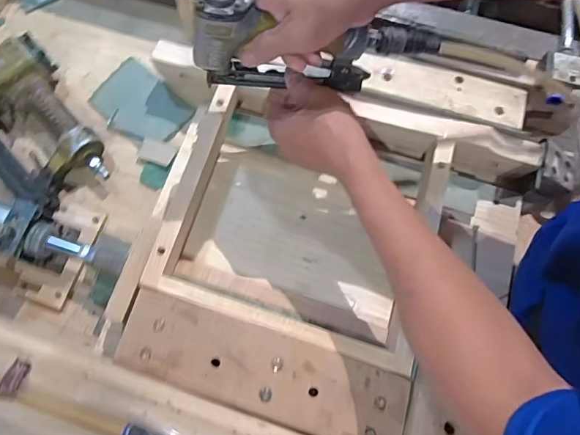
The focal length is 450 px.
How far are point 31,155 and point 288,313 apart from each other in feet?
1.25

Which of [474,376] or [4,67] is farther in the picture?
[4,67]

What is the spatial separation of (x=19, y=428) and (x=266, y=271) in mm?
279

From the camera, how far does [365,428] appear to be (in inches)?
17.30

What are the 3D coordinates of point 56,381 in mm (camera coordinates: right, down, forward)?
(-218, 153, 414)

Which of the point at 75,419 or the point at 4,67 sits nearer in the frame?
the point at 75,419

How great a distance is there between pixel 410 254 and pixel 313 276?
178mm

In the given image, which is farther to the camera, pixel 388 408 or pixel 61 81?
pixel 61 81

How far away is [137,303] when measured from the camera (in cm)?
45.5

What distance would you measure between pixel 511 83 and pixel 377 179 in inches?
10.88

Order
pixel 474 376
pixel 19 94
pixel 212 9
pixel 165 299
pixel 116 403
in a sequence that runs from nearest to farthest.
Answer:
1. pixel 474 376
2. pixel 212 9
3. pixel 116 403
4. pixel 165 299
5. pixel 19 94

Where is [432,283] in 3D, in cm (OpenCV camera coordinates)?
(11.0, 5.1, 36.1)

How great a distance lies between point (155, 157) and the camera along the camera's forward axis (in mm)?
576

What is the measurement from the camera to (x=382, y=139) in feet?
1.91

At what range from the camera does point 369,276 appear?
54.2cm

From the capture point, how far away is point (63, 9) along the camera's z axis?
660mm

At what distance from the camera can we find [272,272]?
1.742 feet

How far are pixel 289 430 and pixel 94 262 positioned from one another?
0.26 m

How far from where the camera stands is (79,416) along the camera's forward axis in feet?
1.32

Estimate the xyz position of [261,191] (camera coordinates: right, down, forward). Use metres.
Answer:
(-0.036, -0.033, 0.561)

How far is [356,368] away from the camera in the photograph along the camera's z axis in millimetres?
452

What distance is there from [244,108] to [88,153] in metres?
0.21

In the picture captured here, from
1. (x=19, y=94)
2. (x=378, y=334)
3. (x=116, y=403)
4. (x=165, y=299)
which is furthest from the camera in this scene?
(x=19, y=94)
